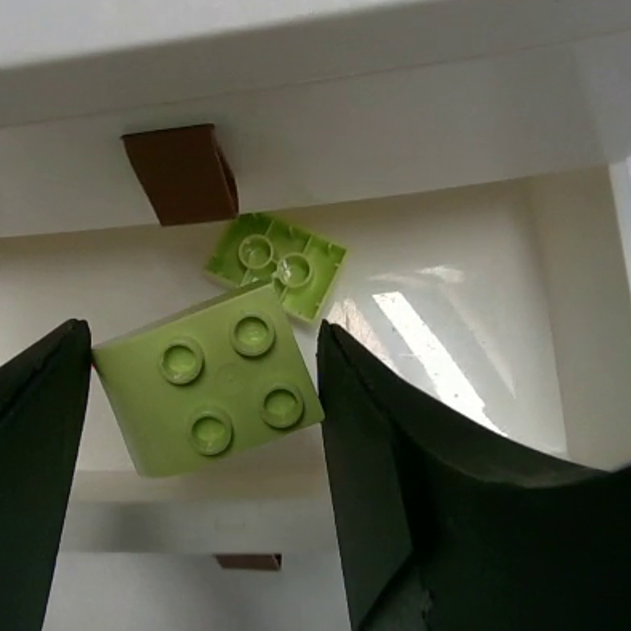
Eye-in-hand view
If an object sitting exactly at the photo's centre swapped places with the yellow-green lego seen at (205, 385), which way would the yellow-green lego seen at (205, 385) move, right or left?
right
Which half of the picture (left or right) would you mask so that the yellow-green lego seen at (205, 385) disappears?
left
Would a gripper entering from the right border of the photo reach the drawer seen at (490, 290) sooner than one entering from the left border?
yes
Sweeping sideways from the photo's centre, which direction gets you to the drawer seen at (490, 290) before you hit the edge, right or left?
right
